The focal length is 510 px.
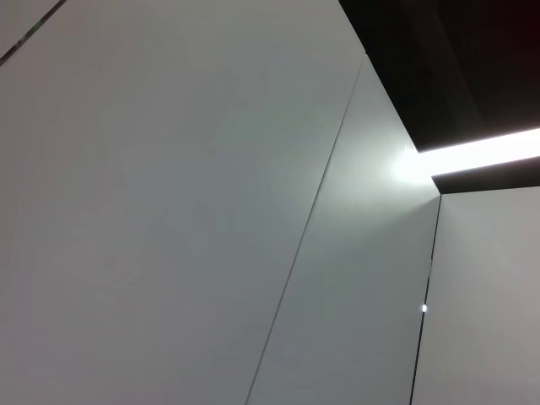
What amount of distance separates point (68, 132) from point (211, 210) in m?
0.180

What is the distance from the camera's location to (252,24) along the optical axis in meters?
0.679

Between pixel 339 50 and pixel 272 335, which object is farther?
pixel 339 50

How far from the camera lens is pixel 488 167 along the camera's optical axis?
301.9 centimetres

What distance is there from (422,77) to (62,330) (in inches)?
108.29

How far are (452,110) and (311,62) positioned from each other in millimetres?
2412

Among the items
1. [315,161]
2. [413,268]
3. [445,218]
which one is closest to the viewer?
[315,161]

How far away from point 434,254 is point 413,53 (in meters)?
1.863

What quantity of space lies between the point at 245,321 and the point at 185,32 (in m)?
0.334

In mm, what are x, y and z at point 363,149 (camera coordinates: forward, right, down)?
(908, 174, -97)

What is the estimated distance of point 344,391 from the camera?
0.744 m

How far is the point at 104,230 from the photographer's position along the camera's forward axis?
45.7 cm

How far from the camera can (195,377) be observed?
519mm

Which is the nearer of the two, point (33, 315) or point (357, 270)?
point (33, 315)

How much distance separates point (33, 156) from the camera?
0.414 meters

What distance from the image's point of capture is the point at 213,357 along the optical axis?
54.3cm

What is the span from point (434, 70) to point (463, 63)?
165 mm

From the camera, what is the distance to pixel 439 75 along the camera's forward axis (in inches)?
108.91

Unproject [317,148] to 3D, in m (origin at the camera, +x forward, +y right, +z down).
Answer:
(0.774, 0.080, -0.084)

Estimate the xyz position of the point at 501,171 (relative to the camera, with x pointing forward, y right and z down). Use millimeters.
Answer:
(3017, 1378, -193)

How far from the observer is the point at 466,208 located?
1.176 metres

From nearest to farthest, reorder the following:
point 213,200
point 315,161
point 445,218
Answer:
1. point 213,200
2. point 315,161
3. point 445,218

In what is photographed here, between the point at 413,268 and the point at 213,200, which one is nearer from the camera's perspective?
the point at 213,200
